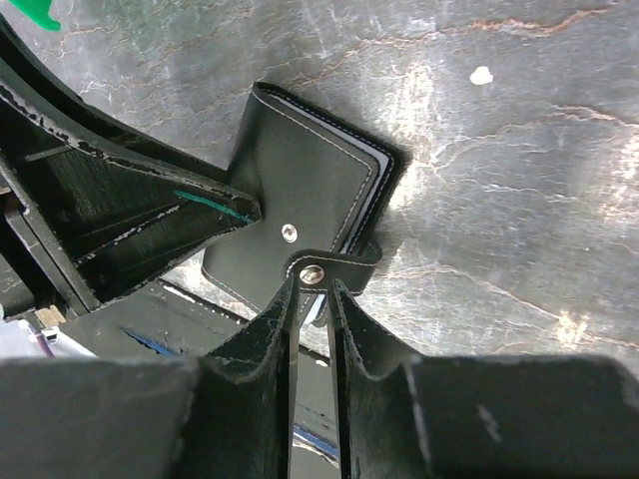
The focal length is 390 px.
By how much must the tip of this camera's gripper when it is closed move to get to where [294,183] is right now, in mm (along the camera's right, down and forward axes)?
(-9, -43, 26)

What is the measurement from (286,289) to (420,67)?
9.8cm

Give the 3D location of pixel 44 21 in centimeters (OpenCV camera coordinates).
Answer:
(-14.9, -11.9, 21.1)

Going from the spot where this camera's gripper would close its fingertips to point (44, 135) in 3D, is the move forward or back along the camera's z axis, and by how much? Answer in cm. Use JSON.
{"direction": "back", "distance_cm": 2.2}

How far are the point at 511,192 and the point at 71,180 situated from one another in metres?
0.161

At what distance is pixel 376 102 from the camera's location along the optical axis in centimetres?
16.2

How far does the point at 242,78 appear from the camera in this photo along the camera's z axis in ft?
0.634

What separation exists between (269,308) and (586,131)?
118 mm

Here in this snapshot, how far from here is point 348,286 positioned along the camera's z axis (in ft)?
0.539

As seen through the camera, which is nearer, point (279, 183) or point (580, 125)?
point (580, 125)

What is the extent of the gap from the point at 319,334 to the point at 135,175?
12.5 cm

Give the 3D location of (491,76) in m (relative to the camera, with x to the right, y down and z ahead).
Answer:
(0.062, -0.058, 0.138)

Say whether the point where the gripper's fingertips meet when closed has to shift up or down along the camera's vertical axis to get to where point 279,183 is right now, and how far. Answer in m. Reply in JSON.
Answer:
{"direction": "up", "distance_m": 0.044}

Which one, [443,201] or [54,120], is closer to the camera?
[54,120]

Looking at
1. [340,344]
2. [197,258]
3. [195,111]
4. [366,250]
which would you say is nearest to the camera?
[340,344]

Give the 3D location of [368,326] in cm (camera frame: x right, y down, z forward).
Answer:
(1.3, 2.1, 9.7)

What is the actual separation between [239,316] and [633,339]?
198 mm

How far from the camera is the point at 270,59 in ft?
0.597

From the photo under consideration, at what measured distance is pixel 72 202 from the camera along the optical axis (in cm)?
14.3

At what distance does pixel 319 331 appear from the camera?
0.217 metres

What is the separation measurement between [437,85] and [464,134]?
21 millimetres

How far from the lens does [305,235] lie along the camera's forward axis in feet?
0.590

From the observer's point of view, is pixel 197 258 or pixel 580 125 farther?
pixel 197 258

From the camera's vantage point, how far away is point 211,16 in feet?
0.630

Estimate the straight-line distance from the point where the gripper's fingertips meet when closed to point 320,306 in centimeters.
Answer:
5.3

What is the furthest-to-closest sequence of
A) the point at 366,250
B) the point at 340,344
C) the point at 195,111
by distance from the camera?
1. the point at 195,111
2. the point at 366,250
3. the point at 340,344

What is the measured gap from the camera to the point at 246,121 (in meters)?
0.181
